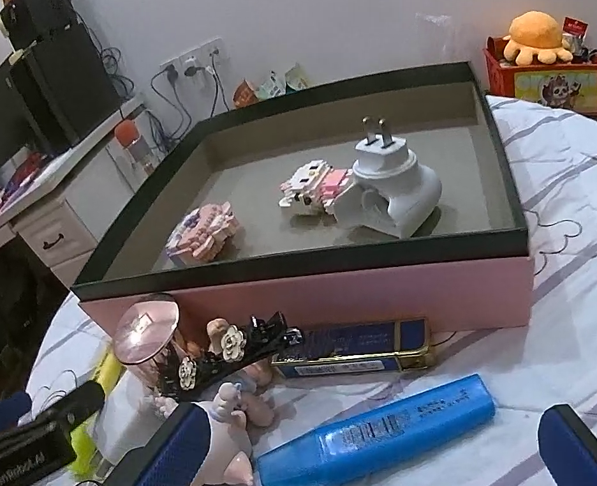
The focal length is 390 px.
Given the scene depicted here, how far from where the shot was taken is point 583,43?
85.8 centimetres

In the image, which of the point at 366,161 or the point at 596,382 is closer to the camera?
the point at 596,382

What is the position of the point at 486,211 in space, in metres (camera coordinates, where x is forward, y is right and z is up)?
(0.228, 0.117, 0.022)

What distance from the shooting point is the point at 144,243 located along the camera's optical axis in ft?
1.053

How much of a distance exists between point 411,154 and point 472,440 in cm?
15.5

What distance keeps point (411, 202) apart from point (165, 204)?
0.766ft

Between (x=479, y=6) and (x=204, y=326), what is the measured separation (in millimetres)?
1156

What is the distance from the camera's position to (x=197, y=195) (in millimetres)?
394

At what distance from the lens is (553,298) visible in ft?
0.543

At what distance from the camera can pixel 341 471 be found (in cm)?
13.6

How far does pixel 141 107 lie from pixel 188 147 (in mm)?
1125

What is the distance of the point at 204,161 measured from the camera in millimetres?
412

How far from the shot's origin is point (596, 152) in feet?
0.769

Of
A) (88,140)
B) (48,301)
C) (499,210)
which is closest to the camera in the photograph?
(499,210)

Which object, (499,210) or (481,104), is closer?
(499,210)

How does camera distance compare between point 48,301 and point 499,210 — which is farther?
point 48,301

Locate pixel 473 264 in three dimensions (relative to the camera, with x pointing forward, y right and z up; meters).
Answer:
(0.150, 0.071, -0.008)

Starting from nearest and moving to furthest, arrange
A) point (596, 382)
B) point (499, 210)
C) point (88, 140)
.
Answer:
1. point (596, 382)
2. point (499, 210)
3. point (88, 140)

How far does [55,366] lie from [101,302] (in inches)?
4.38

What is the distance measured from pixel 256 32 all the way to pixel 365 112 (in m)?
0.955

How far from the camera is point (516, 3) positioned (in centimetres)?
86.6

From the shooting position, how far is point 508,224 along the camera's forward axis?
19.3 cm

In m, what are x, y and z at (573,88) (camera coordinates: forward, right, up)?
(0.792, 0.687, 0.440)
